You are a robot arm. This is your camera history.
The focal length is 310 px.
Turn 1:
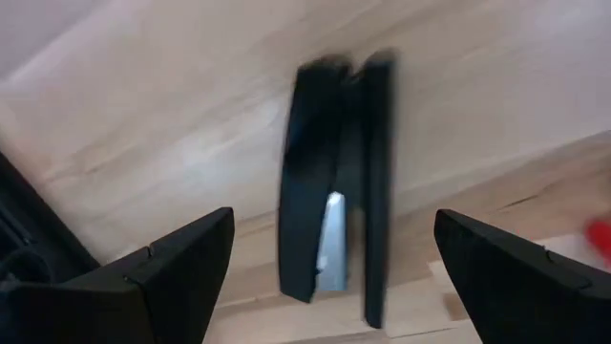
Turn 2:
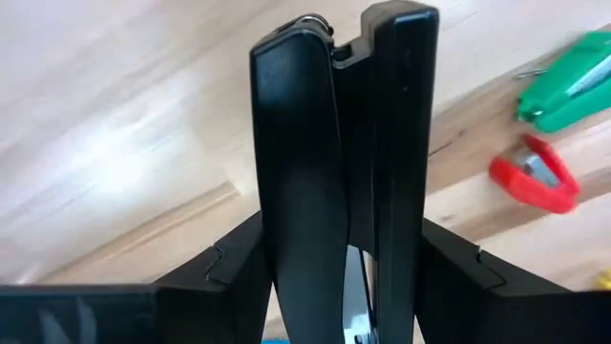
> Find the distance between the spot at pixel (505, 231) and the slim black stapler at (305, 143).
That's roughly 16.1 cm.
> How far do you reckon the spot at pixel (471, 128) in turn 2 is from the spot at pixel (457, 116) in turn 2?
The distance is about 1.0 cm.
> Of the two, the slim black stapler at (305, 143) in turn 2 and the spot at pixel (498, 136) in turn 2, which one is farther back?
The spot at pixel (498, 136) in turn 2 is the more distant one.
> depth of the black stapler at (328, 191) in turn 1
Its depth is about 12.5 cm.
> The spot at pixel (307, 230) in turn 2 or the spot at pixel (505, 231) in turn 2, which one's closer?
It's the spot at pixel (307, 230) in turn 2.
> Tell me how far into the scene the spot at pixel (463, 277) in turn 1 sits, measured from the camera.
It's about 9.0 cm away.
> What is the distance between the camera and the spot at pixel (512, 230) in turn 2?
I'd say 17.2 cm.
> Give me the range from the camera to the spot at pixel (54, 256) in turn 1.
Its depth is about 22.0 cm.
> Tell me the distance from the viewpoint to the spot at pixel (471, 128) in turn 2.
Around 14.1 cm.
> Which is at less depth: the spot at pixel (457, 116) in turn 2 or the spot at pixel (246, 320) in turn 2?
That's the spot at pixel (246, 320) in turn 2.
